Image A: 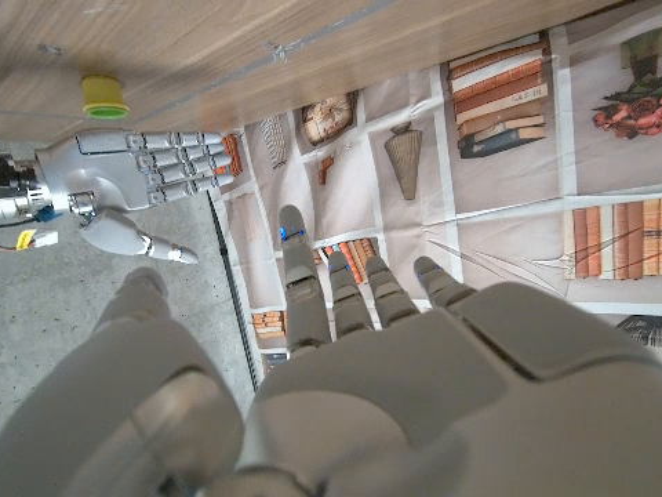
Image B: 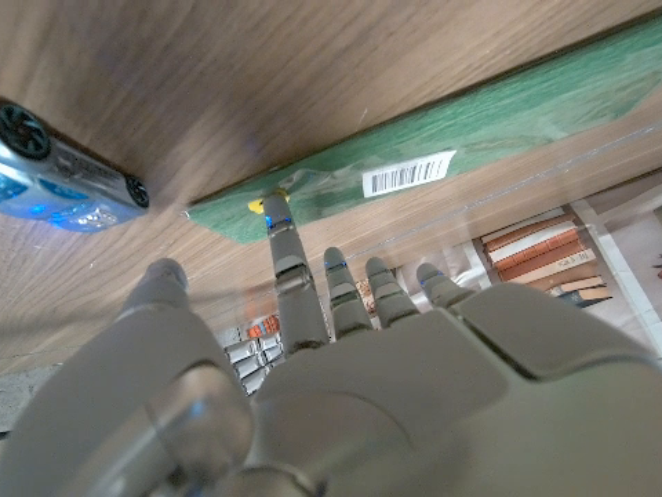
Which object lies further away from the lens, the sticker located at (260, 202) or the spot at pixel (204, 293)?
the spot at pixel (204, 293)
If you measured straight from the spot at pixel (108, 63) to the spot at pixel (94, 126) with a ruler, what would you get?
28 millimeters
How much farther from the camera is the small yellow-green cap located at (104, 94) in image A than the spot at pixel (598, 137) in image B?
134 millimeters
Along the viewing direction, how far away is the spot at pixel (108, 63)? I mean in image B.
86 millimeters
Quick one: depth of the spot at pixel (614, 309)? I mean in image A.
486 millimeters
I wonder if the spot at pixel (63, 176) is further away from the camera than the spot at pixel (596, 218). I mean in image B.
nope
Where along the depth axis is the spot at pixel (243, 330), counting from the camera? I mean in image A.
1076 millimeters
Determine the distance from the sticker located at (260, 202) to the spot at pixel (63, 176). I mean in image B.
90 millimeters
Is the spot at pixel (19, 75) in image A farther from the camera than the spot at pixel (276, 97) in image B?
yep
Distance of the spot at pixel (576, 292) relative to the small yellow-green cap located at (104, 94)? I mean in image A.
746 millimeters
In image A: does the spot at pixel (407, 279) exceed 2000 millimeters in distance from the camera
nope
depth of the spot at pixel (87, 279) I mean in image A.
741 millimeters
